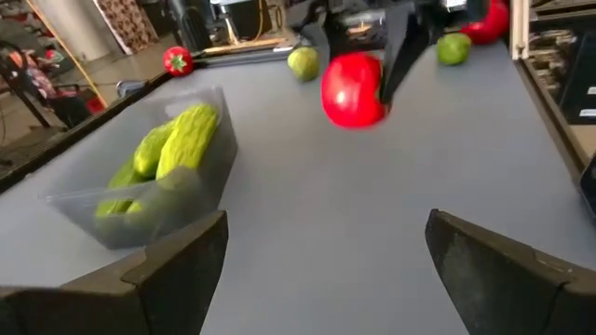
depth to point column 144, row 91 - 710 mm
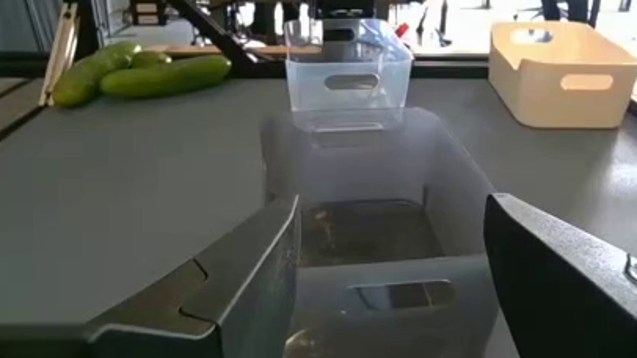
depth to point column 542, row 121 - 562 mm
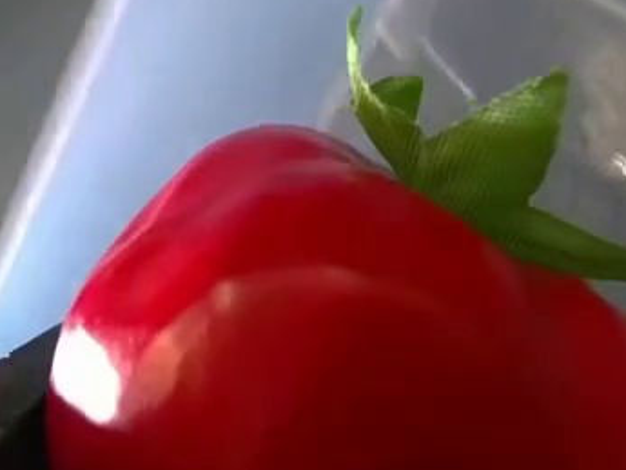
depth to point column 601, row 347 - 62 mm
